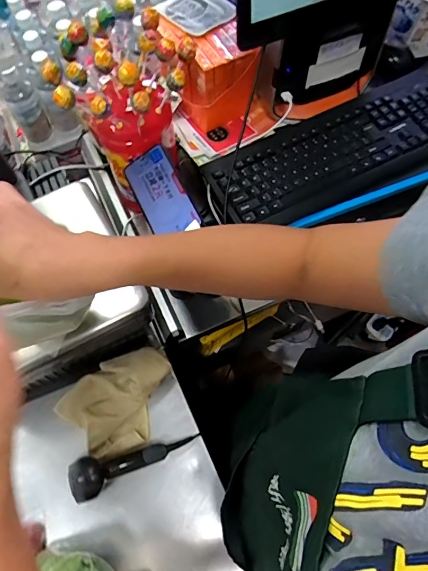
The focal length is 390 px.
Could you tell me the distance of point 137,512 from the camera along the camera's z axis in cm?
59.3

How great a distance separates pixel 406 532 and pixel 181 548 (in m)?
0.515

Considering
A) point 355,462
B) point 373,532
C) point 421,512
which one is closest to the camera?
point 421,512

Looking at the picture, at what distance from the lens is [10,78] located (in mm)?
734

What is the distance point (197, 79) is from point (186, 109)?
0.070 m

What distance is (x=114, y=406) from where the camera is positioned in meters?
0.623

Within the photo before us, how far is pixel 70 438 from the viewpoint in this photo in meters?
0.645

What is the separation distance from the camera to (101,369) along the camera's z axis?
650 millimetres

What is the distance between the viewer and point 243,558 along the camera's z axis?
0.462 metres

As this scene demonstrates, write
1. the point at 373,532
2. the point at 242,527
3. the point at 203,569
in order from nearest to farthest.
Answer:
the point at 373,532, the point at 242,527, the point at 203,569

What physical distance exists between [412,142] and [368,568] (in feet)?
2.281

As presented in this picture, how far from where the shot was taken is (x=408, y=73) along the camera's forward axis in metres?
0.827

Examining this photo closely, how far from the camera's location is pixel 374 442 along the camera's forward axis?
0.225 m

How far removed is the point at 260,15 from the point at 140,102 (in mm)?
187

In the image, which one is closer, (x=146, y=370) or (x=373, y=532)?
(x=373, y=532)

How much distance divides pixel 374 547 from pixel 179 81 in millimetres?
541

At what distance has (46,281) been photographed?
0.908 feet

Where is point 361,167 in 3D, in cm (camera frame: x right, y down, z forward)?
(23.7, -19.0, 67.7)

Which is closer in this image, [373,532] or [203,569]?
[373,532]

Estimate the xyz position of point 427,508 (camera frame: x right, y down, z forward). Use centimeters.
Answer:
(9.6, 10.3, 18.0)

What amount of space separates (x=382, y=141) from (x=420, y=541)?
2.178 ft

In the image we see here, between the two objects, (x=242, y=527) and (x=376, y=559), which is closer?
(x=376, y=559)

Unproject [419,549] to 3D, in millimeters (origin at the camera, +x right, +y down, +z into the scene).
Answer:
(95, 124, 184)
